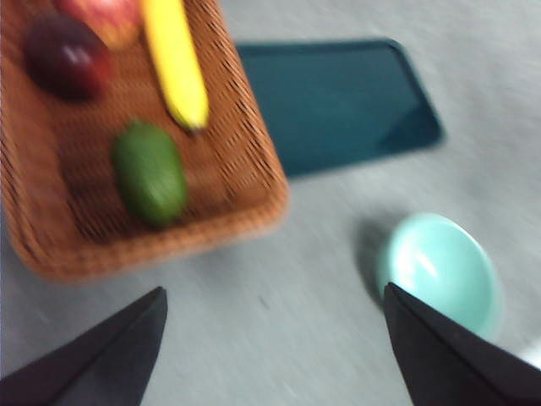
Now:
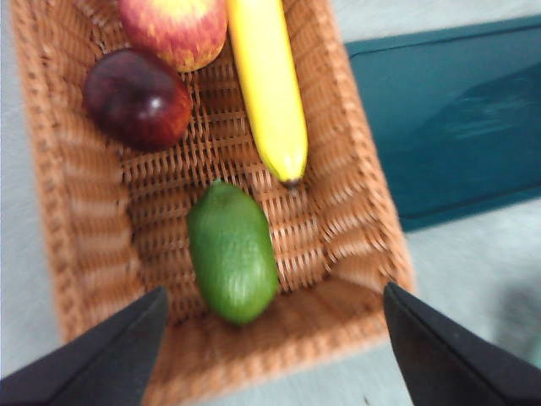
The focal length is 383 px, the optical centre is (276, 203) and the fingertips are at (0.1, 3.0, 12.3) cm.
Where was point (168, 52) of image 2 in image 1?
[96, 23]
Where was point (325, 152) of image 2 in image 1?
[222, 111]
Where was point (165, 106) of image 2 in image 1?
[93, 59]
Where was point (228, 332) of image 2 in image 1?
[150, 230]
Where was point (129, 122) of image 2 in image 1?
[62, 67]
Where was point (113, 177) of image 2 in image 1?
[47, 124]
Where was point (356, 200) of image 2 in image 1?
[245, 139]
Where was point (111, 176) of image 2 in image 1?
[45, 123]
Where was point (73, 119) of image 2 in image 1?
[14, 70]
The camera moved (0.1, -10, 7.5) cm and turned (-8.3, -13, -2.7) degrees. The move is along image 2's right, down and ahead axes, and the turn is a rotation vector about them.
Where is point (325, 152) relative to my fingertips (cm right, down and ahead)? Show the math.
Match in image 1: (222, 111)
Lens distortion: small
With the camera's turn undone = (222, 111) rotated by (8.3, 13, 2.7) degrees = (315, 50)
Parallax in y = 50 − 152 = -102 px
Pixels from centre = 50 − 203 = -153 px
Depth = (focal length × move down − pixels from centre × move ahead) ÷ parallax = (383 × (-10) − (-153) × 7.5) ÷ (-102) = (-3830 − (-1147.5)) ÷ (-102) = -2682.5 ÷ (-102) = 26.3 cm
Right of the camera = (x − centre x) × depth ÷ focal length = (325 − 276) × 26.3 ÷ 383 = 3.4 cm
Down from the camera = (y − centre y) × depth ÷ focal length = (152 − 203) × 26.3 ÷ 383 = -3.5 cm
Offset = (right, down, depth) − fingertips = (3.4, -3.5, 26.3) − (0.1, 3.0, 12.3) = (3.3, -6.5, 14.0) cm
Between the fingers? no
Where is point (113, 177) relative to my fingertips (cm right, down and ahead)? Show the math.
Match in image 1: (47, 124)
Lens distortion: small
With the camera's turn undone = (47, 124) rotated by (8.3, 13, 2.7) degrees = (151, 67)
Parallax in y = 67 − 177 = -110 px
Pixels from centre = 67 − 203 = -136 px
Depth = (focal length × move down − pixels from centre × move ahead) ÷ parallax = (383 × (-10) − (-136) × 7.5) ÷ (-110) = (-3830 − (-1020)) ÷ (-110) = -2810 ÷ (-110) = 25.5 cm
Right of the camera = (x − centre x) × depth ÷ focal length = (113 − 276) × 25.5 ÷ 383 = -10.9 cm
Down from the camera = (y − centre y) × depth ÷ focal length = (177 − 203) × 25.5 ÷ 383 = -1.7 cm
Offset = (right, down, depth) − fingertips = (-10.9, -1.7, 25.5) − (0.1, 3.0, 12.3) = (-11.0, -4.7, 13.2) cm
Between the fingers? no
